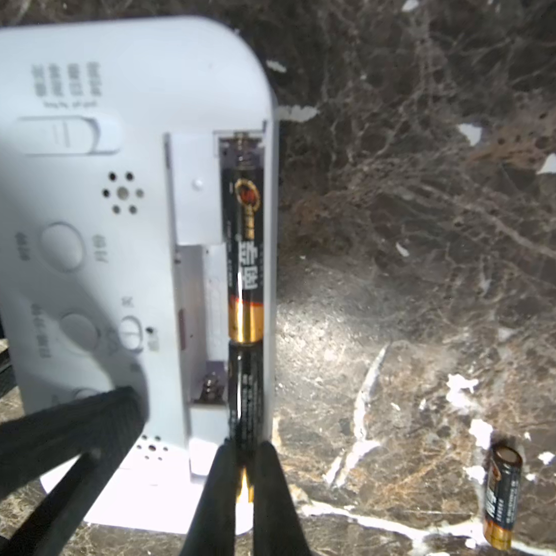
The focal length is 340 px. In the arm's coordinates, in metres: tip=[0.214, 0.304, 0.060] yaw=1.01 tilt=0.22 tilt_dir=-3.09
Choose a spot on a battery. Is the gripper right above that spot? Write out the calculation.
Battery: pixel (502, 489)
Where the gripper would land: (259, 355)
Error right in the image ≈ 0.099 m
Error up in the image ≈ -0.044 m
Image right, in the arm's axes = (cos(yaw), sin(yaw)) = (cos(1.01), sin(1.01)) = (0.532, 0.847)
Image up, in the arm's axes = (-sin(yaw), cos(yaw)) = (-0.847, 0.532)
Move = error right × image right + error up × image up = 0.099 × (0.532, 0.847) + (-0.044) × (-0.847, 0.532) = (0.090, 0.060) m
New position = tip + move = (0.214, 0.304) + (0.090, 0.060) = (0.304, 0.364) m
Distance to move = √(0.090² + 0.060²) = 0.108 m
Lined up (within 0.02 m)? 0.108 ≥ 0.02, so no
